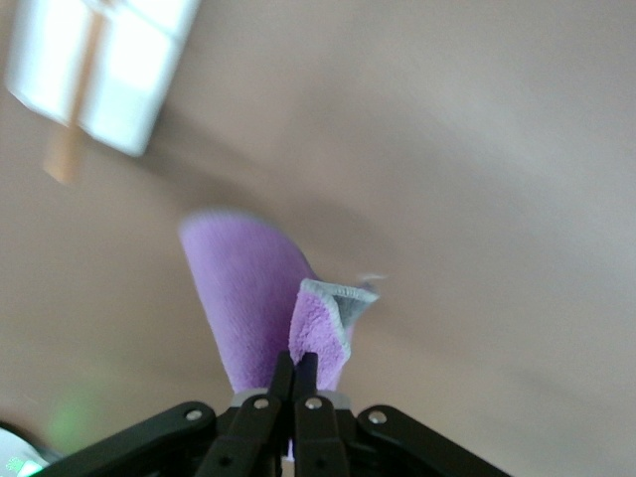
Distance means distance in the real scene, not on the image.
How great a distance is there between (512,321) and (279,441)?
481mm

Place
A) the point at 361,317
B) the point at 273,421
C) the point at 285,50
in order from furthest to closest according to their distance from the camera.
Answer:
1. the point at 361,317
2. the point at 285,50
3. the point at 273,421

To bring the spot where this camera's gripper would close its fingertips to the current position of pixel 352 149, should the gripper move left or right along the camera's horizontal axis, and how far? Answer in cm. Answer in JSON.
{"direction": "right", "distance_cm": 4.1}

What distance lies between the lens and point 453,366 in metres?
0.551

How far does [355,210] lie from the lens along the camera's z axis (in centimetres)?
41.6

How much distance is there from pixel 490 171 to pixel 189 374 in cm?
45.0

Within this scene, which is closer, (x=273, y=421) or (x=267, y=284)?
(x=273, y=421)

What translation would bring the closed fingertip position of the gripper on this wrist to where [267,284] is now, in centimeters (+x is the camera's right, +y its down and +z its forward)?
(-2.7, -3.3, 10.4)

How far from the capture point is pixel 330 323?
0.180m

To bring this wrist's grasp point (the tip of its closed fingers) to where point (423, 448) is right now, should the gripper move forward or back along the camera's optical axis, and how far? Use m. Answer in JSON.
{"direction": "back", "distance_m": 0.067}

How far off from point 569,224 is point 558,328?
16.6 centimetres

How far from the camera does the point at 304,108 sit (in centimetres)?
35.9

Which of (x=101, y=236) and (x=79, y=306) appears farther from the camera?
(x=79, y=306)

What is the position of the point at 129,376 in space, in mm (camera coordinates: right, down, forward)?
(-254, 177, 508)

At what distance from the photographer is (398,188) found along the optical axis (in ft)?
1.336

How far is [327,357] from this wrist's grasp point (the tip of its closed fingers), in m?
0.020

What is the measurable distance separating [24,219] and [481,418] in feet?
2.219

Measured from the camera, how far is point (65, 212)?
0.389m

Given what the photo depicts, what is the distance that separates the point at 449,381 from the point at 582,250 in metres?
0.254

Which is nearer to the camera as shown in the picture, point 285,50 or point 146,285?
point 285,50

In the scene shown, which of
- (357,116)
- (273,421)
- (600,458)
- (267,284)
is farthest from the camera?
(600,458)

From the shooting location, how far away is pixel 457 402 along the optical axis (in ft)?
1.931

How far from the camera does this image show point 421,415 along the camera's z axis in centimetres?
59.9

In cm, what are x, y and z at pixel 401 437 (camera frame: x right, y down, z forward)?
(2.2, 5.2, 10.2)

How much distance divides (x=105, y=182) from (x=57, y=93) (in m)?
0.086

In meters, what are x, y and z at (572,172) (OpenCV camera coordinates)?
(0.274, -0.076, 0.415)

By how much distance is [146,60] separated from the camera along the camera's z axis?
1.051 feet
